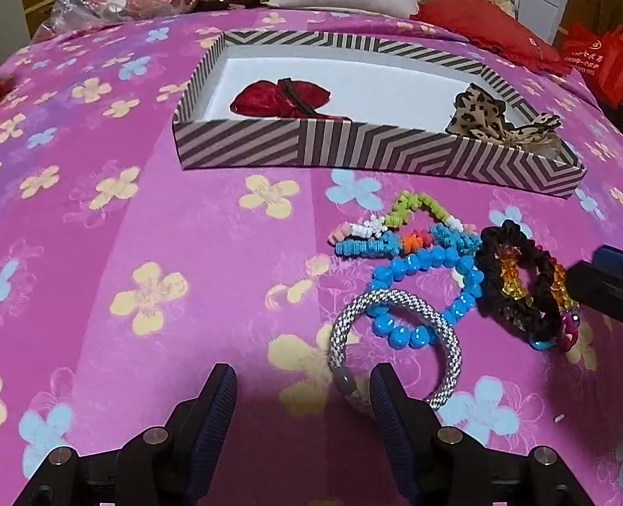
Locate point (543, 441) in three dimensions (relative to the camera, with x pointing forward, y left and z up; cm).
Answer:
(11.4, -11.3, -8.7)

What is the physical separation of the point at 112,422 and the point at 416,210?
19.5cm

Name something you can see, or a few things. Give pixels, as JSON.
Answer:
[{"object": "silver bangle", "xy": [391, 345]}]

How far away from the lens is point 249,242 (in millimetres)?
172

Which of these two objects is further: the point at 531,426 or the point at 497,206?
the point at 497,206

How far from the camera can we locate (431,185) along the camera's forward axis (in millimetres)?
215

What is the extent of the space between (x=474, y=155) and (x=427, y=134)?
4.2 centimetres

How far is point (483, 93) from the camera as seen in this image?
0.206 meters

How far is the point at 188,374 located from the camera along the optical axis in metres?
0.126

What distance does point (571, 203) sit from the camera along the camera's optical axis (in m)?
0.235

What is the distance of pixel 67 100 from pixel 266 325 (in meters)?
0.352

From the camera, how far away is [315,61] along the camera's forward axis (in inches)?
13.26

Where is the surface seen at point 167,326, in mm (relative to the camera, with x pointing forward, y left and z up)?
(139, 65, -32)

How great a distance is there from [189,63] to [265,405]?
0.369m

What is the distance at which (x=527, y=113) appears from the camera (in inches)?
10.97

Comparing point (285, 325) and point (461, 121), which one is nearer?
point (285, 325)

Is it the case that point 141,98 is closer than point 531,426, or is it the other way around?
point 531,426

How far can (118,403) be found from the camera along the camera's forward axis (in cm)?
11.4
